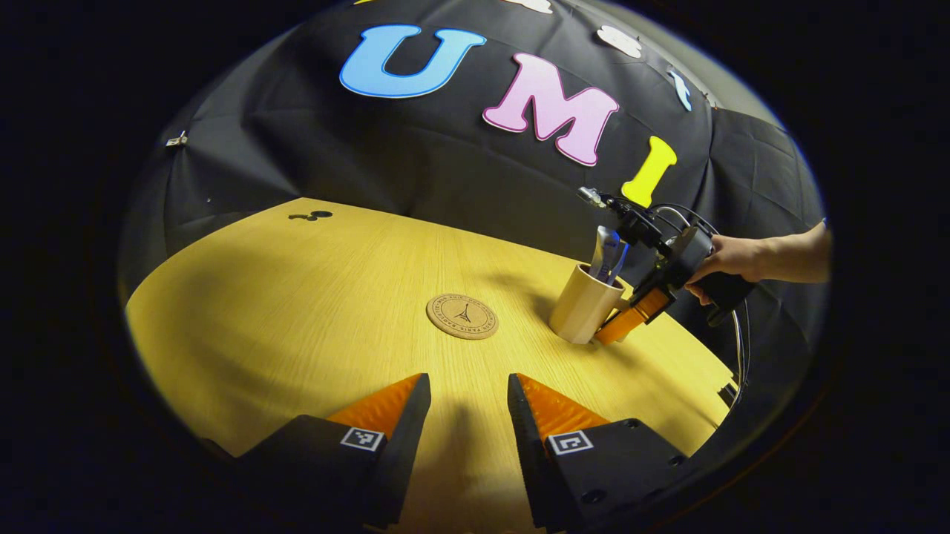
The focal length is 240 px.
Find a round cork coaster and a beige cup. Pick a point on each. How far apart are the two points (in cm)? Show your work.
Round cork coaster: pixel (462, 317), depth ≈ 28.8 cm
Beige cup: pixel (586, 303), depth ≈ 29.2 cm
Offset in the image plane ≈ 16.6 cm
Depth offset = 29.2 - 28.8 = 0.4 cm
Distance = √(offset in the image plane² + depth offset²) = √(16.6² + 0.4²) = 16.6 cm
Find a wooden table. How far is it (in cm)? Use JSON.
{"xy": [297, 297], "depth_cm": 20.4}
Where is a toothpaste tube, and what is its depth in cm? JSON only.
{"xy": [603, 251], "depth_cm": 28.8}
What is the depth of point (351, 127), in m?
0.41
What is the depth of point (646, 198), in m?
0.63
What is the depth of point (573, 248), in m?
0.73
